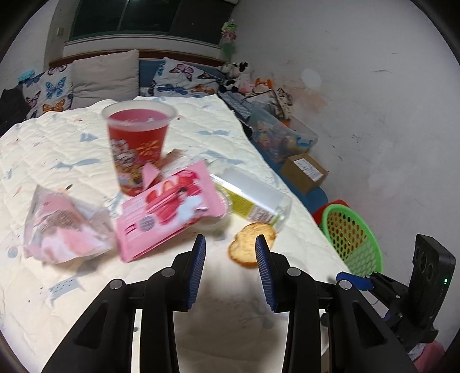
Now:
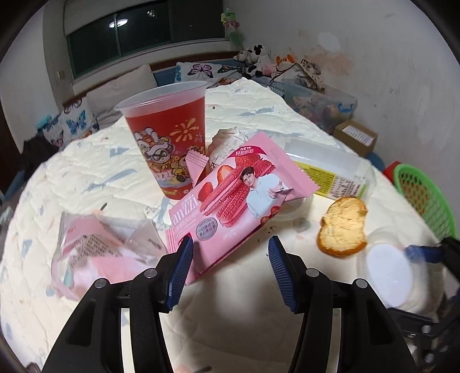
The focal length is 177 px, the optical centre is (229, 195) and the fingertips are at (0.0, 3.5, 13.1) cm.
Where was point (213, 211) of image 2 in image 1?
[154, 212]
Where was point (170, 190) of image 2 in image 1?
[126, 188]
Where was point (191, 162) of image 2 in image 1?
[146, 171]
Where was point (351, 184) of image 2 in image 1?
[266, 214]
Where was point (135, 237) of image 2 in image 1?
[94, 219]
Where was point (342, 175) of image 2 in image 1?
[261, 205]
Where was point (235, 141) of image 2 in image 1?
[183, 162]
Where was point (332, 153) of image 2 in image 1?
[259, 186]
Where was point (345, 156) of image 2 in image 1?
[271, 190]
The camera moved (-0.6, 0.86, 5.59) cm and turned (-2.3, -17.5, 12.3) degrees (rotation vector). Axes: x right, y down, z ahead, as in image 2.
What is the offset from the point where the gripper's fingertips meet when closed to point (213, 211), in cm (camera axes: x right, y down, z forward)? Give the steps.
Same point in image 1: (154, 212)
Lens distortion: small
Without the rotation = (154, 212) rotated by (2.3, 17.5, -12.3) degrees = (216, 213)
Disparity in x = 216 − 213 = 3 px, too small to triangulate
Depth by eye ≈ 12.8 cm
Right of the camera = (x − centre x) × depth / focal length = (213 − 229) × 12.8 / 177 = -1.2 cm
Down from the camera = (y − centre y) × depth / focal length = (211 − 195) × 12.8 / 177 = 1.2 cm
Offset = (right, down, depth) − fingertips = (-1.2, 1.2, 12.8) − (0.0, 3.5, 13.1) = (-1.2, -2.3, -0.3) cm
Between the fingers? no
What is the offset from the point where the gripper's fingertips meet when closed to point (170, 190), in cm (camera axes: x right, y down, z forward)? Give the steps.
Same point in image 1: (126, 188)
Lens distortion: too large to triangulate
Depth by eye ≈ 18.1 cm
Right of the camera ≈ -6.2 cm
Down from the camera ≈ -0.5 cm
Offset = (right, down, depth) − fingertips = (-6.2, -0.5, 18.1) − (0.0, 3.5, 13.1) = (-6.2, -4.0, 5.0) cm
Between the fingers? no
